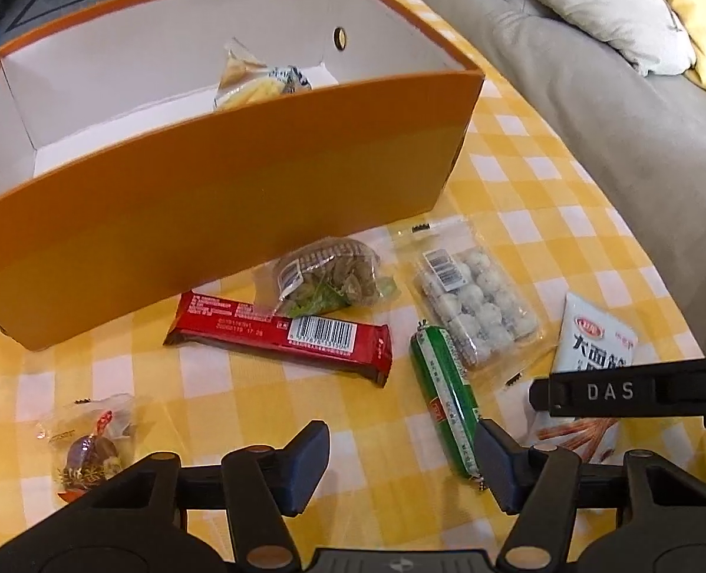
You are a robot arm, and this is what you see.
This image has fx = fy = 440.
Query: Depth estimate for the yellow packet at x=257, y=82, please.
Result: 10.1 inches
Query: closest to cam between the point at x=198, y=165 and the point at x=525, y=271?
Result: the point at x=198, y=165
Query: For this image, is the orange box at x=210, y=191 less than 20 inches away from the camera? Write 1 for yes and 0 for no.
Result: 1
